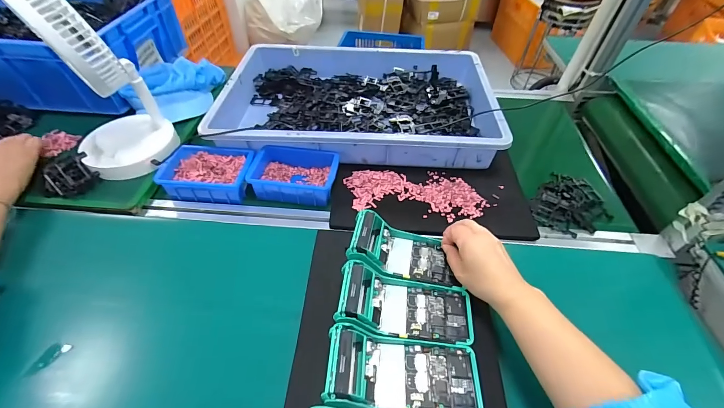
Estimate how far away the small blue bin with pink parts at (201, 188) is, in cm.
57.3
